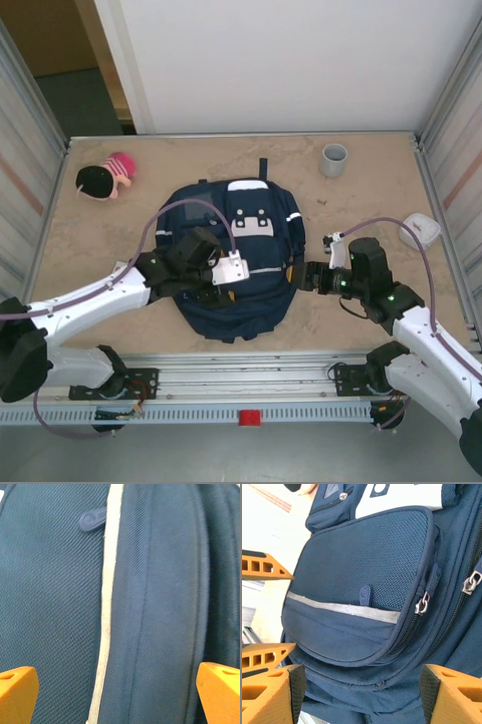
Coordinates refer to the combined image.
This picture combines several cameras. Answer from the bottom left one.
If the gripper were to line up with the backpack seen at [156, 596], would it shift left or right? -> Right!
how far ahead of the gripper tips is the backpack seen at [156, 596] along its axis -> 2.9cm ahead.
